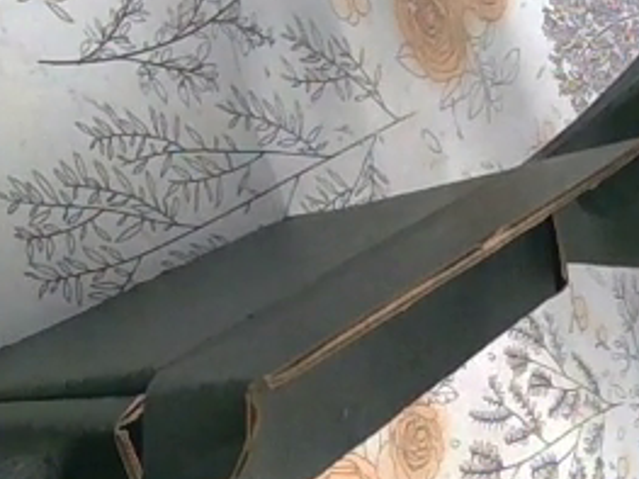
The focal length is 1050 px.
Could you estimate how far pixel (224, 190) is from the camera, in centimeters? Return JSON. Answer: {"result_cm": 27.2}
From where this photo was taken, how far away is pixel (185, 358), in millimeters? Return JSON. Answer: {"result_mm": 161}
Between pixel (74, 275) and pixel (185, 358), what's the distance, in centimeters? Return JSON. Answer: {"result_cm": 8.0}
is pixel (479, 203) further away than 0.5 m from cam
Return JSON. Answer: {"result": false}
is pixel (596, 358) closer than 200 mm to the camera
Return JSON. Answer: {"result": false}
